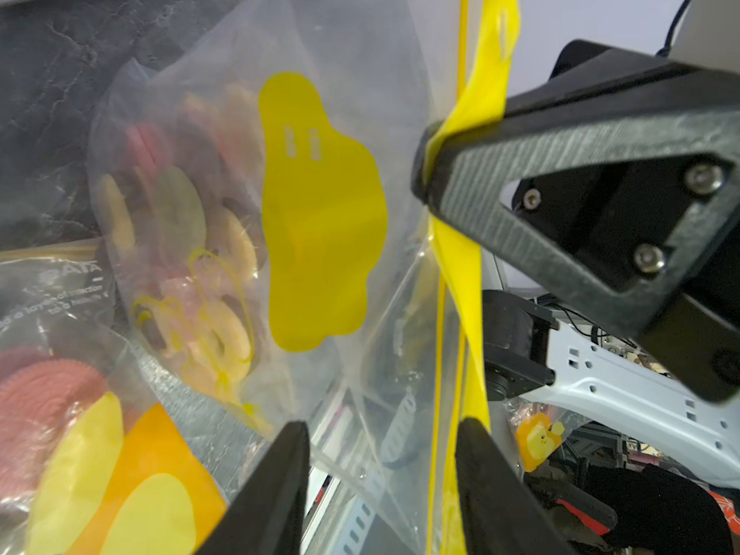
sideways move needed to align with the ziploc bag @ column 19, row 447?
Left: 12.6 centimetres
Tell me the up/down offset of the ziploc bag @ column 19, row 447 relative to the end effector's line of sight in the wrist image.
Down: 3.3 centimetres
How much more forward travel do the fingers need to be level with the ziploc bag @ column 19, row 447?
2.1 centimetres
